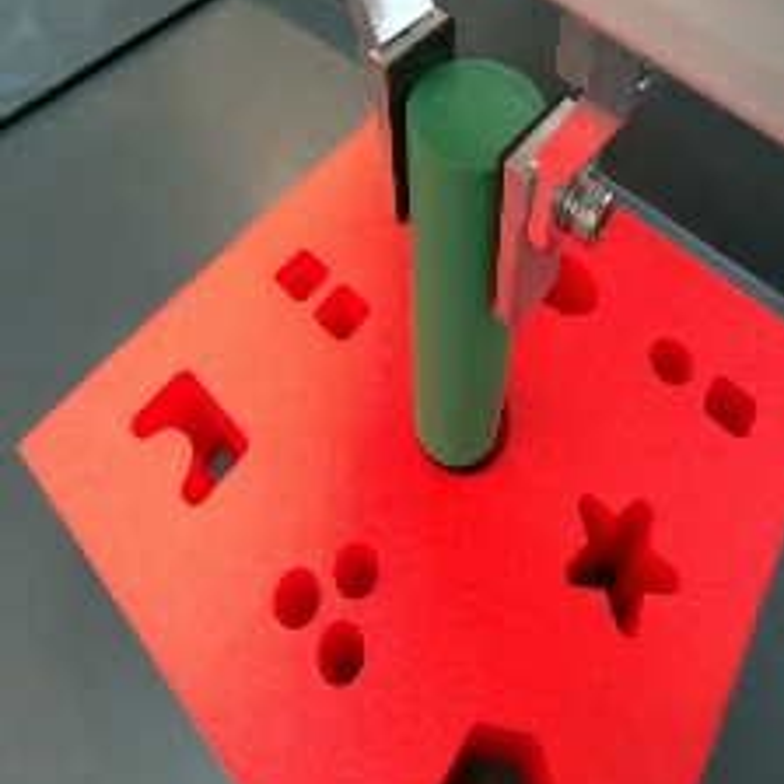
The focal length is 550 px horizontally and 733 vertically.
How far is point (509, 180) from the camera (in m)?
0.113
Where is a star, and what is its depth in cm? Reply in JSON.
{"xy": [617, 558], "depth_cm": 21.2}
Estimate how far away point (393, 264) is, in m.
0.240
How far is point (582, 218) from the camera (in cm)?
10.7
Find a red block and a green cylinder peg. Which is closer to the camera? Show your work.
Red block: at (344, 614), depth ≈ 17.3 cm
Green cylinder peg: at (463, 117), depth ≈ 12.3 cm
Comparison: 12.3 < 17.3
Closer to the camera: green cylinder peg
